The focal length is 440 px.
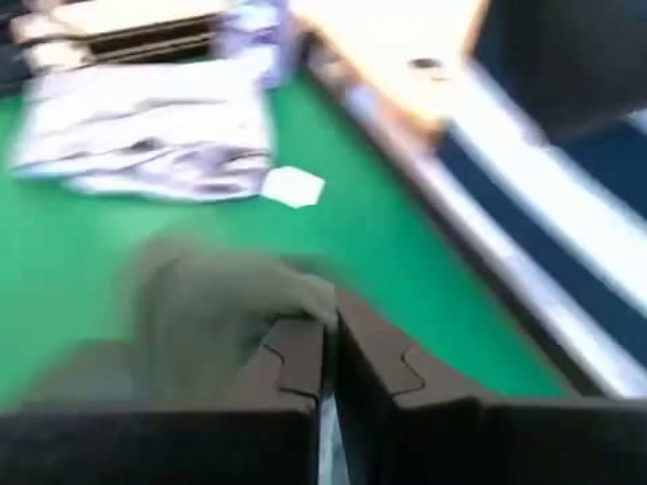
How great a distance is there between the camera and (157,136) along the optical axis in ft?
1.605

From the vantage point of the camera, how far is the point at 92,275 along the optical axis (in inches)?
16.19

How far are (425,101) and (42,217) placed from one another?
525 millimetres

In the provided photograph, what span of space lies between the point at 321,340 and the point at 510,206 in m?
0.439

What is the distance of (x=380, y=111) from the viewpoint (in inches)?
25.37

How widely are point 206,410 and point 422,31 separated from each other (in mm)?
845

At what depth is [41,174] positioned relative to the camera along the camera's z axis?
0.464m

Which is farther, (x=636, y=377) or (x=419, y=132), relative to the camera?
(x=419, y=132)

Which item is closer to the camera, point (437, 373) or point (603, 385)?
point (437, 373)

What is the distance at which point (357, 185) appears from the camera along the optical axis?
55.5cm

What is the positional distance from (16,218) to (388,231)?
0.409m

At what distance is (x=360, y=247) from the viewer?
500mm

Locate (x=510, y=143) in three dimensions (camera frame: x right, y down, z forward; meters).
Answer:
(0.175, -0.094, 0.433)

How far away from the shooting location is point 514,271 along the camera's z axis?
0.510m

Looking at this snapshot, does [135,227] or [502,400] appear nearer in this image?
[502,400]

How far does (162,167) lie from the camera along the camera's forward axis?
18.89 inches

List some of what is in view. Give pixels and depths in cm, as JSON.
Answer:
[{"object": "small white tag", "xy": [294, 187], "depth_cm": 52.9}]

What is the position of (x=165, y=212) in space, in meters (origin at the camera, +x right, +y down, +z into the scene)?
(-0.177, -0.034, 0.473)
